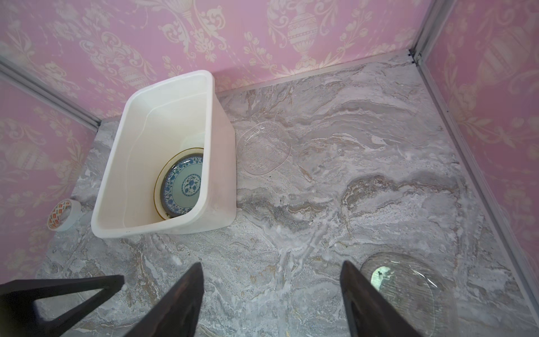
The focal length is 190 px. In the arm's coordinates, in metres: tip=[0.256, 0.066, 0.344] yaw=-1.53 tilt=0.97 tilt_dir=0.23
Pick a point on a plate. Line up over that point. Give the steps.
Plate: pixel (176, 190)
Going straight down, the gripper lands at: (312, 269)
Gap right in the picture ~ -0.309 m
Gap up in the picture ~ 0.167 m
Picture right, in the arm's axes = (cos(yaw), sin(yaw)) = (cos(-1.53), sin(-1.53)) = (0.041, -0.999)
Picture up, in the arm's axes = (-sin(yaw), cos(yaw)) = (0.999, 0.041)
Move = gap right * picture right + gap up * picture up = -0.309 * (0.041, -0.999) + 0.167 * (0.999, 0.041) = (0.154, 0.316) m
Goal = tip + move = (0.256, 0.066) + (0.154, 0.316) = (0.410, 0.382) m
Distance to move = sqrt(0.154**2 + 0.316**2) = 0.352 m
Already lined up (within 0.02 m)? 0.352 >= 0.02, so no
